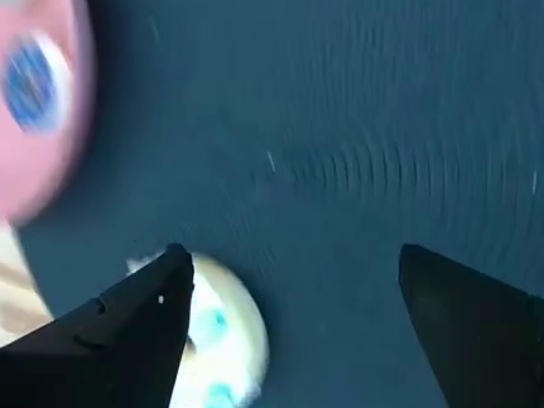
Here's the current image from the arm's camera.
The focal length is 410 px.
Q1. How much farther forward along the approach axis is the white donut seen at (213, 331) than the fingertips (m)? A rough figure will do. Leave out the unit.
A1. 0.06

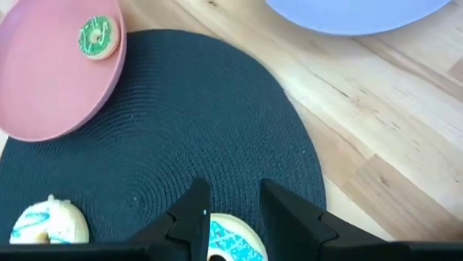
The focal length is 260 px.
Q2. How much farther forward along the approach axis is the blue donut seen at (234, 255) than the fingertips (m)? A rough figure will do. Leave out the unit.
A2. 0.07

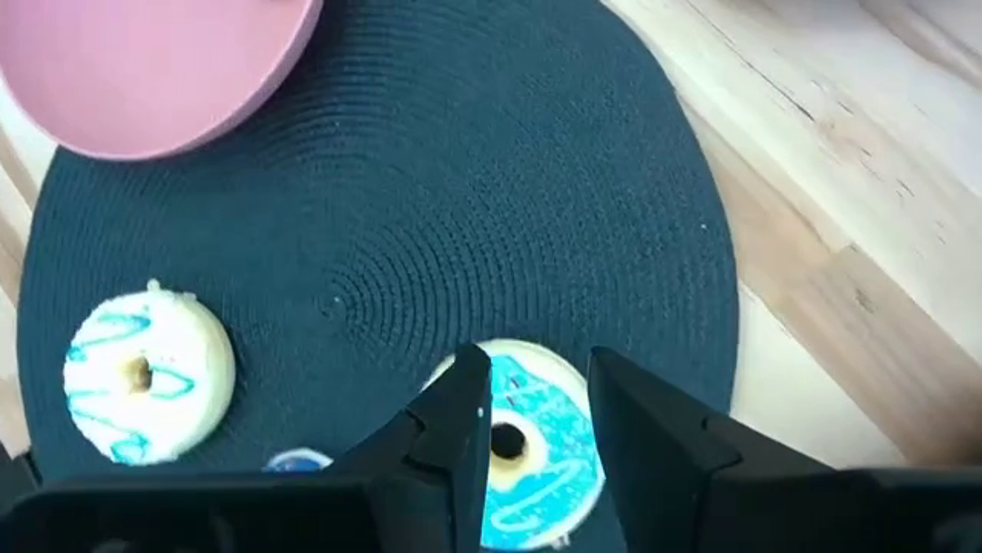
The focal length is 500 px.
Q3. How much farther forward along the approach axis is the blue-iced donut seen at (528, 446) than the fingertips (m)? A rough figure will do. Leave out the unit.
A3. 0.07

